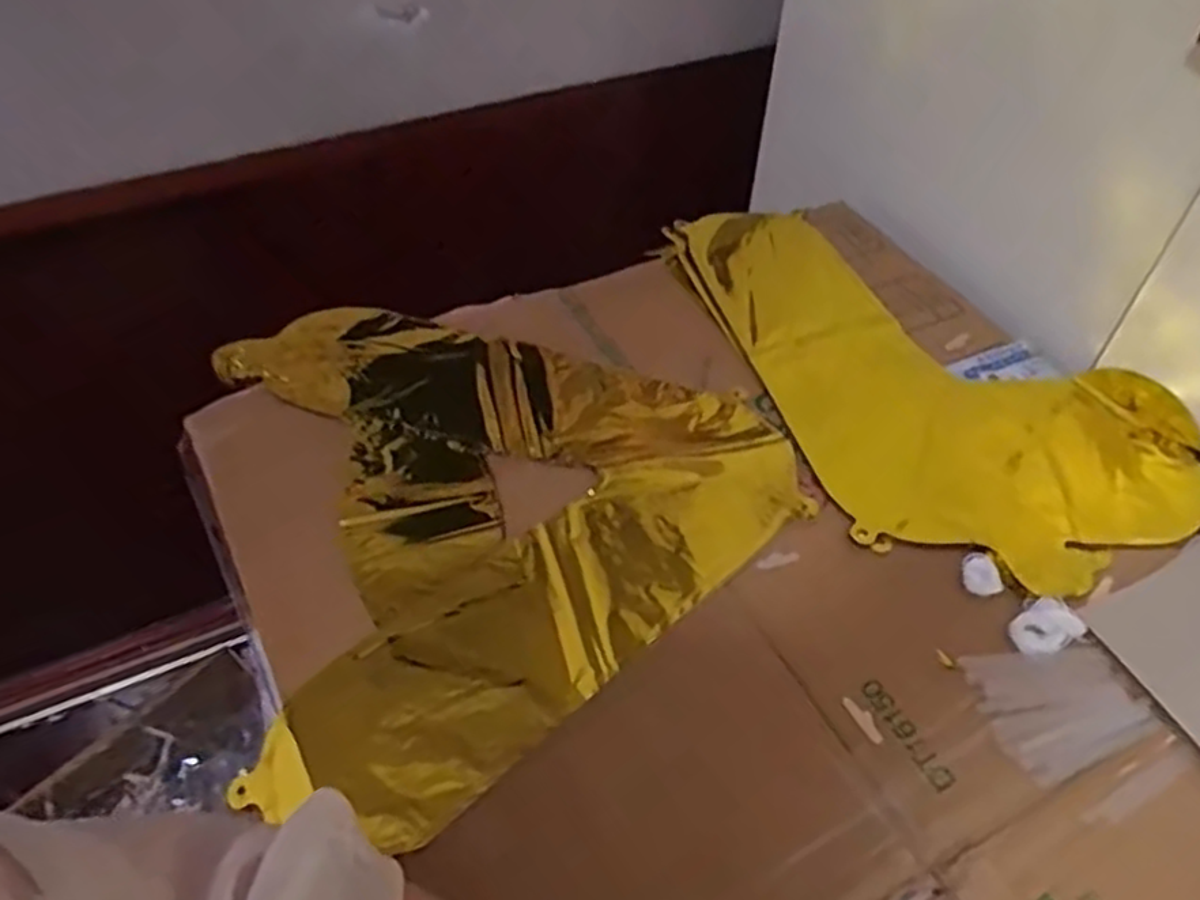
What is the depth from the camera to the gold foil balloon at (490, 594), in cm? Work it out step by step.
Opposite edges: (230, 802), (792, 447)
True span across the view ≈ 42.6 cm
Span in pixels = √((792 - 230)² + (802 - 447)²) = 665 px
Focal length ≈ 880 px
Distance from the camera = focal length · true span / span in pixels = 880 · 42.6 / 665 = 56.4 cm
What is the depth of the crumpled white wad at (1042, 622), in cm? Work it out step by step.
Opposite edges: (1014, 644), (1072, 610)
True span across the view ≈ 3.8 cm
Span in pixels = √((1072 - 1014)² + (644 - 610)²) = 67 px
Distance from the camera = focal length · true span / span in pixels = 880 · 3.8 / 67 = 49.9 cm
